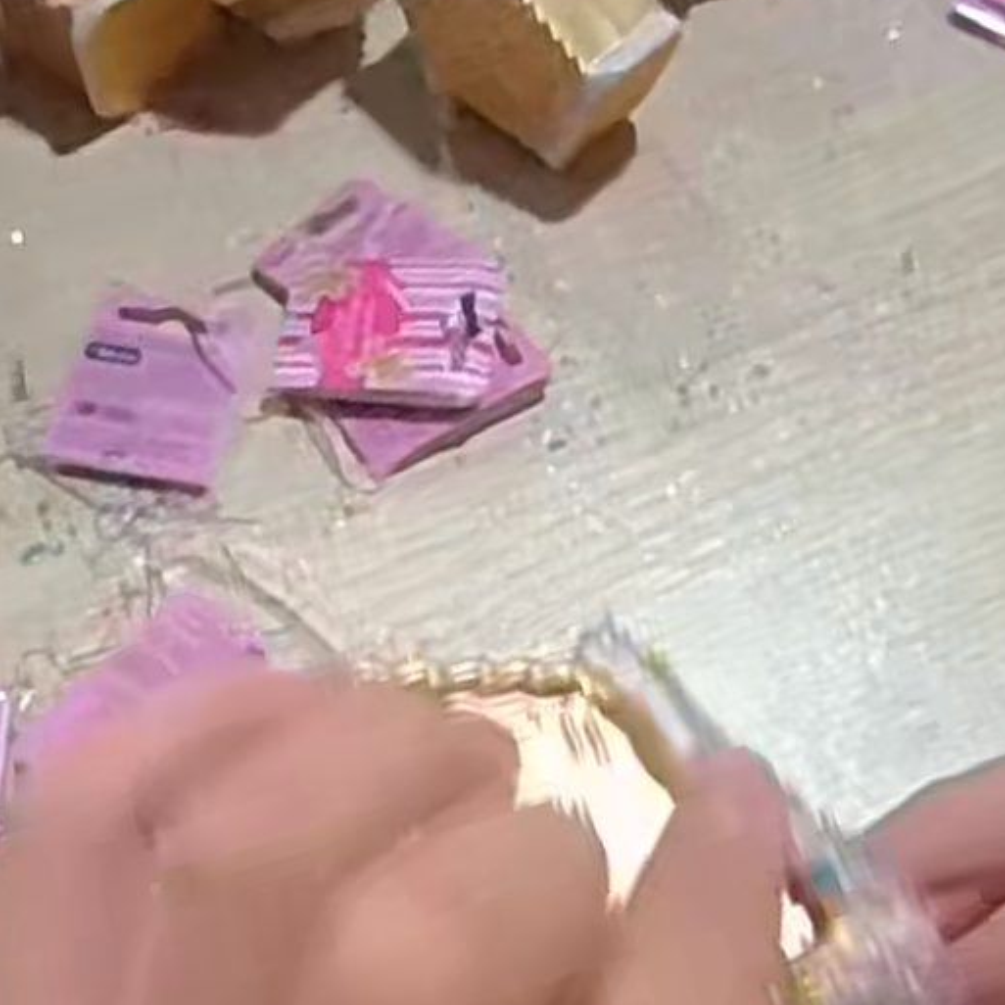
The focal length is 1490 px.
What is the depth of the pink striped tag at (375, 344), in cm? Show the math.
Edge pixels: (277, 335), (498, 334)
Actual span: about 6.0 cm
Apparent span = sqrt((498 - 277)^2 + (335 - 334)^2) = 221 px
Depth = focal length * actual span / apparent span = 1490 * 6.0 / 221 = 40.5 cm
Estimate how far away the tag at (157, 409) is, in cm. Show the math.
Edge pixels: (187, 309), (118, 482)
Actual span: about 5.0 cm
Apparent span = sqrt((187 - 118)^2 + (482 - 309)^2) = 186 px
Depth = focal length * actual span / apparent span = 1490 * 5.0 / 186 = 40.1 cm
